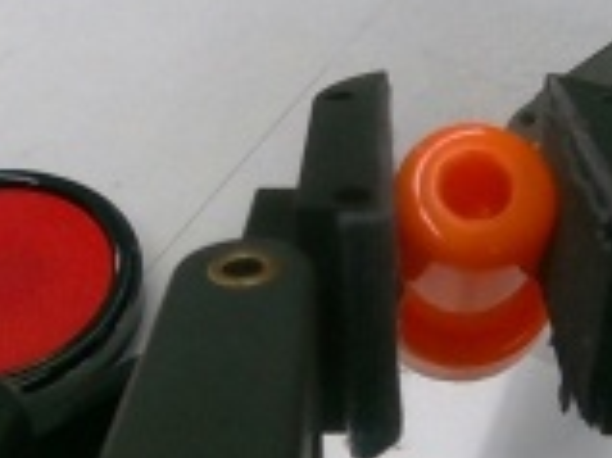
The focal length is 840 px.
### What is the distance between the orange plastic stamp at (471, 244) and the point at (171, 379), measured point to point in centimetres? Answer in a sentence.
The vector from the orange plastic stamp at (471, 244) to the point at (171, 379) has a length of 4.3 cm.

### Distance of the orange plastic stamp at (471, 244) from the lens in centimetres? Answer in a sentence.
As far as I can tell, the orange plastic stamp at (471, 244) is 9.3 cm from the camera.

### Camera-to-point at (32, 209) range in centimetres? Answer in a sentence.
The depth at the point at (32, 209) is 22.3 cm.

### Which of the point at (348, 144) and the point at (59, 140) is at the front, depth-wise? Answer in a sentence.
Between the point at (348, 144) and the point at (59, 140), the lens is nearest to the point at (348, 144).

